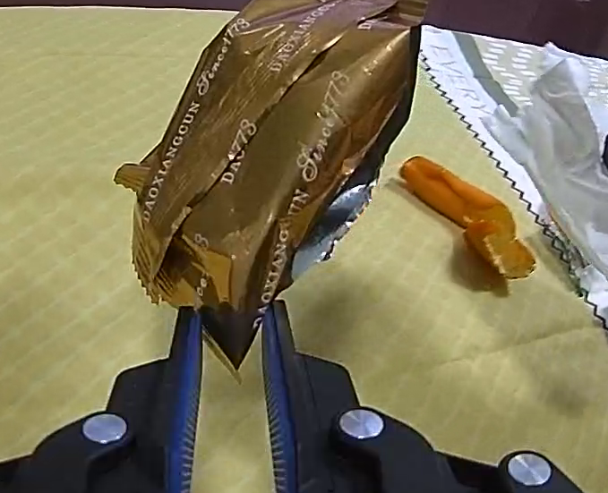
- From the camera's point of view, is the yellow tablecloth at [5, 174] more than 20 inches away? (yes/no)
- no
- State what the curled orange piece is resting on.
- The yellow tablecloth.
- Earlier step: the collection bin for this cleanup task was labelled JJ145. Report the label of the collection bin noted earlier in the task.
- The collection bin was labelled JJ145.
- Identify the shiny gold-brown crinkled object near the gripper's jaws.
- It is a foil snack wrapper.
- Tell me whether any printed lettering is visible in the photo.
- Yes, there is printed lettering visible.
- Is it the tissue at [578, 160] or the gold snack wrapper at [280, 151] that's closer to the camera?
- the gold snack wrapper
